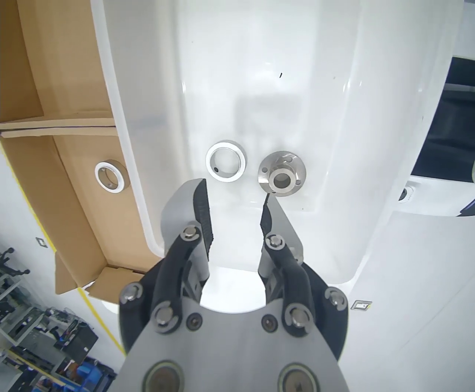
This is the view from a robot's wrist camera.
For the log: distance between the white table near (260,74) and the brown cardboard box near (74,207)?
about 37.1cm
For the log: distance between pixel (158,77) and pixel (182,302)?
about 20.3cm
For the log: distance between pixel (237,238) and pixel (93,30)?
about 29.7cm
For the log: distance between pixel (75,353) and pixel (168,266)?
about 403.2cm
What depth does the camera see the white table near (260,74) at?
about 17.5cm
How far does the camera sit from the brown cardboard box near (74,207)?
about 30.9cm
